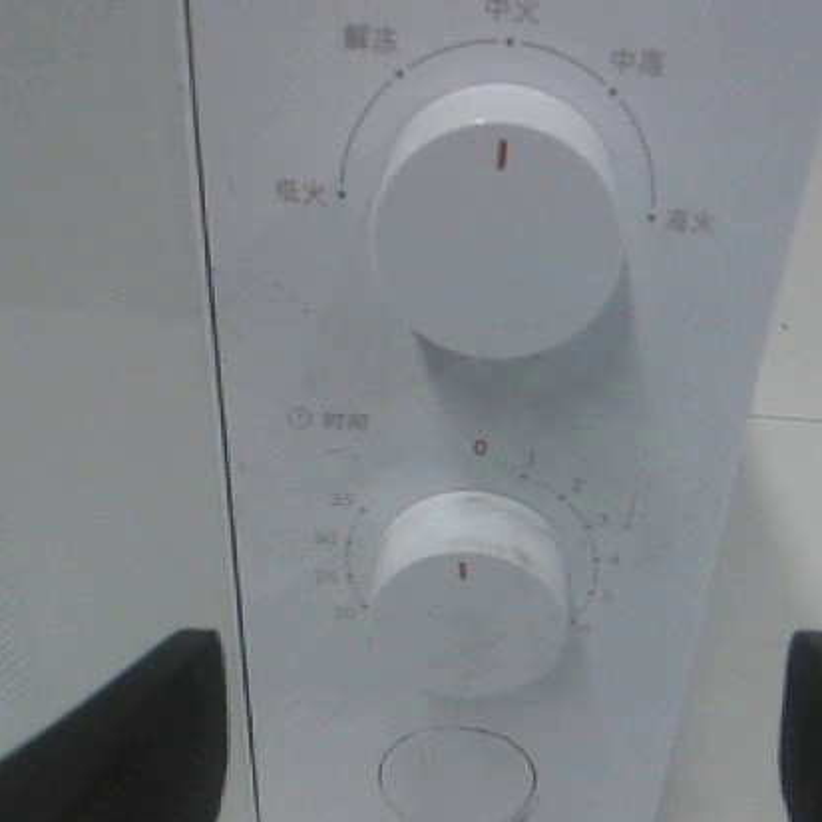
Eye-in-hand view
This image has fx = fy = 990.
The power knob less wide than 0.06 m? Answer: yes
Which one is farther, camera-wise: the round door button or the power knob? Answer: the round door button
